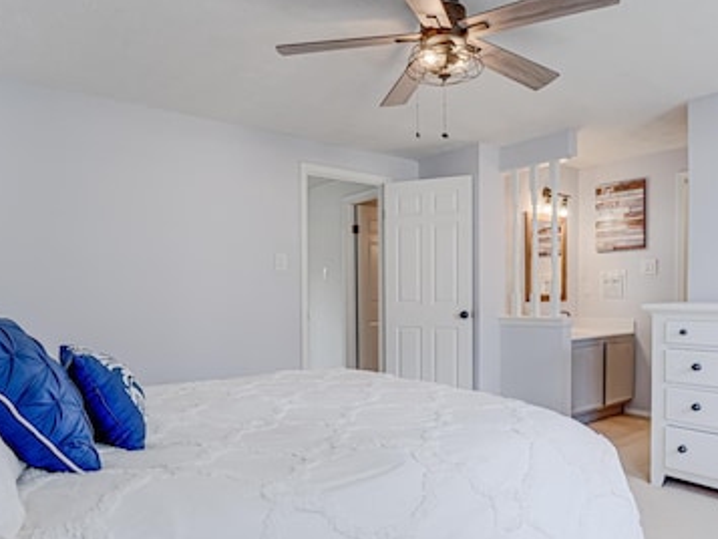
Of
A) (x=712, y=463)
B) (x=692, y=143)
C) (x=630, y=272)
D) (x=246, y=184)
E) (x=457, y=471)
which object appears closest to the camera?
(x=457, y=471)

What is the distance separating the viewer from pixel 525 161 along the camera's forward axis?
4171 millimetres

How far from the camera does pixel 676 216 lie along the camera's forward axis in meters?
4.36

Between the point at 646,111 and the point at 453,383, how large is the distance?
2.30 m

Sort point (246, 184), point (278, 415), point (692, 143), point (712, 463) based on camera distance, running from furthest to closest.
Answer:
point (246, 184), point (692, 143), point (712, 463), point (278, 415)

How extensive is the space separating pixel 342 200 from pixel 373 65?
2715 mm

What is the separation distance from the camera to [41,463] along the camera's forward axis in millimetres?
1161

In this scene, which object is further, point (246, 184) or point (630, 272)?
point (630, 272)

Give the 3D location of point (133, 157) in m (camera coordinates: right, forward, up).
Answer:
(-1.33, 3.48, 0.65)

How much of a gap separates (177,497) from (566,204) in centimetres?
469

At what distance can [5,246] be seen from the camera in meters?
3.10

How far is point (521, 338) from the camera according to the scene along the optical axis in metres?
4.13

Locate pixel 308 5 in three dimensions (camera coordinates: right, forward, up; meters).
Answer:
(-0.18, 2.29, 1.04)

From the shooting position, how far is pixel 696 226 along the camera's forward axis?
3.16 metres

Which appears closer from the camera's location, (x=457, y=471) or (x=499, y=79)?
(x=457, y=471)

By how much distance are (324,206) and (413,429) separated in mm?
4383

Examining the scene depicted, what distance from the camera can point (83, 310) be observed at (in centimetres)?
328

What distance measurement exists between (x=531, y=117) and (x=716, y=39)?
4.11ft

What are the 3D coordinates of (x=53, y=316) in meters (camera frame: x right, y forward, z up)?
(-1.69, 3.19, -0.28)

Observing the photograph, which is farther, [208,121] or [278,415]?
[208,121]

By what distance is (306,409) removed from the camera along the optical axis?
1784 mm

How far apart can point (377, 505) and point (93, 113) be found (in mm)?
3087

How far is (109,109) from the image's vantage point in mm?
3423
